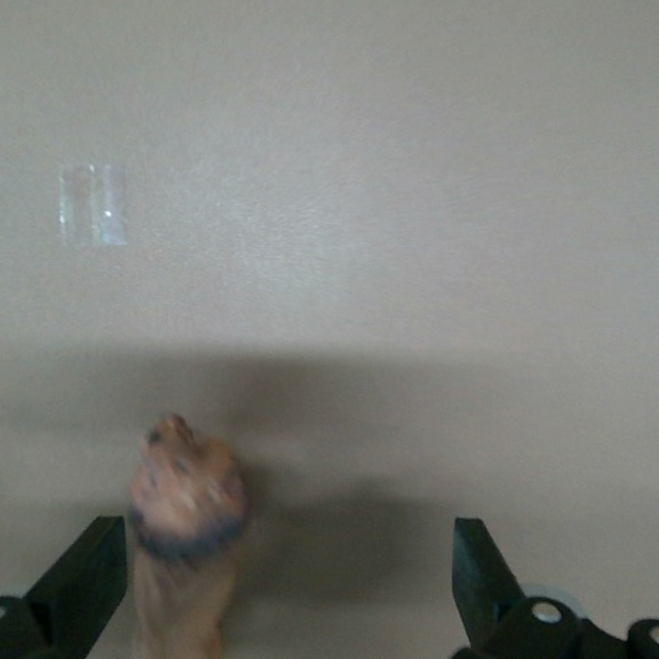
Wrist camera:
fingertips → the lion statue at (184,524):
1.4 in
